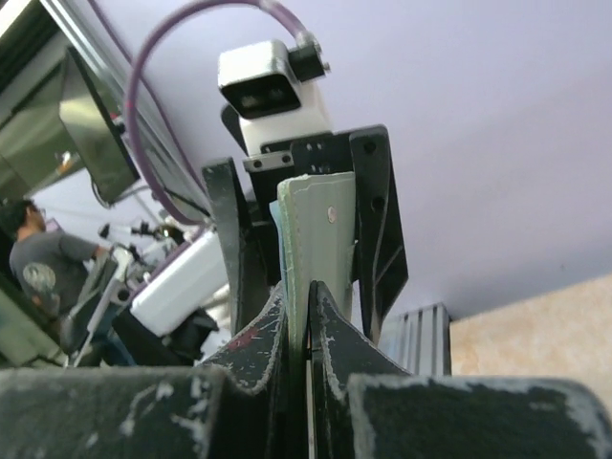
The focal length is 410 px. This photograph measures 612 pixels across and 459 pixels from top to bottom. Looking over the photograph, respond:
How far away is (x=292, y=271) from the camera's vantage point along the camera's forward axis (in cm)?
11.2

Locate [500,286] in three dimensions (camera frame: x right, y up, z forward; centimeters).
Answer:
(34.4, -10.1, 71.9)

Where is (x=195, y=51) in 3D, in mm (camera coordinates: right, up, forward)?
(-176, 284, 663)

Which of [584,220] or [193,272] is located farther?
[584,220]

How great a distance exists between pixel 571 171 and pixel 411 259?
28.8 cm

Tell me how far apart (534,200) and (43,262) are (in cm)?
275.5

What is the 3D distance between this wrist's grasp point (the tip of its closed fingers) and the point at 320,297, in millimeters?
27

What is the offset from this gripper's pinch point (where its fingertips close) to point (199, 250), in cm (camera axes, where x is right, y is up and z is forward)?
(-10.6, 0.1, 26.7)

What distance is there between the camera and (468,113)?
60.4 centimetres

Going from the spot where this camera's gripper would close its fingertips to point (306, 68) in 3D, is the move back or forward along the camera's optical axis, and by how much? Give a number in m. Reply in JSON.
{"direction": "forward", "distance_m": 0.093}

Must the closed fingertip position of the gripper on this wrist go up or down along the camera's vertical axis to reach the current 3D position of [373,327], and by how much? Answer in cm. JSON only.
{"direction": "down", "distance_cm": 3.0}

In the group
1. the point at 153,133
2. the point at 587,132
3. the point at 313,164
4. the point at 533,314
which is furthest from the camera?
the point at 153,133

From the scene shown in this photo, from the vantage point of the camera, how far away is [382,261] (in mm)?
249

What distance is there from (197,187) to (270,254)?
52.2 cm

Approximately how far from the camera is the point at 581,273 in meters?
0.662

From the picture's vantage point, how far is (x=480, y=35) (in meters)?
0.553

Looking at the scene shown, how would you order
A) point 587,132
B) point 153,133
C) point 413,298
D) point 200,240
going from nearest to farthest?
point 200,240 → point 587,132 → point 153,133 → point 413,298

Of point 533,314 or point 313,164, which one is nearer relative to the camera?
point 313,164

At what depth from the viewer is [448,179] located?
0.658 meters

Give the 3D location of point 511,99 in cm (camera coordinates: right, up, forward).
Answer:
(29.2, 18.4, 57.8)

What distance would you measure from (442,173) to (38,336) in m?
4.930

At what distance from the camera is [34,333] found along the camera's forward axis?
171.61 inches

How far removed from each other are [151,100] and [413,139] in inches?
17.80

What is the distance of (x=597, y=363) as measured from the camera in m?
0.496

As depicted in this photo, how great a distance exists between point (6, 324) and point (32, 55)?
2.709 metres

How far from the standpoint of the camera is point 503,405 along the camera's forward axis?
0.104ft

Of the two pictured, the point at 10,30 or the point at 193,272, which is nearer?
the point at 193,272
